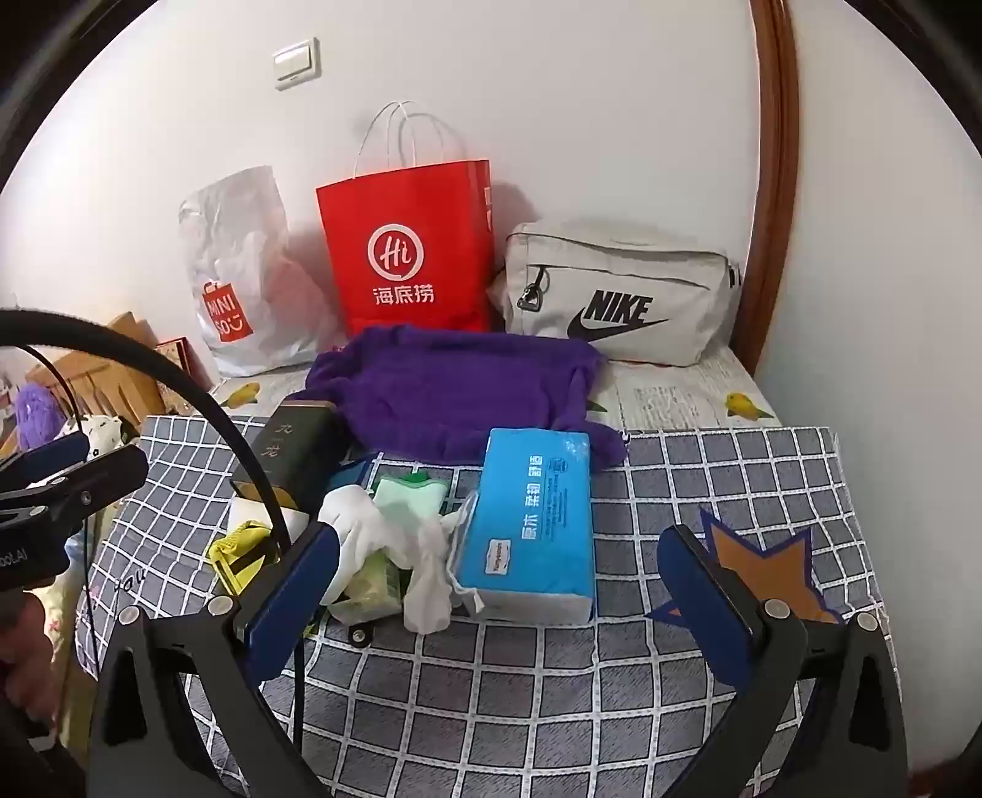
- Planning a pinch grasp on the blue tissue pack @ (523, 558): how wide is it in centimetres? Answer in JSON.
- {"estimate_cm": 9}
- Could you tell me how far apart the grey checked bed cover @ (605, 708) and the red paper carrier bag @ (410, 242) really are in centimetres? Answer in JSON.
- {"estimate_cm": 54}
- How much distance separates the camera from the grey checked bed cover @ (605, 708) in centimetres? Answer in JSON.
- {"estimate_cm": 19}
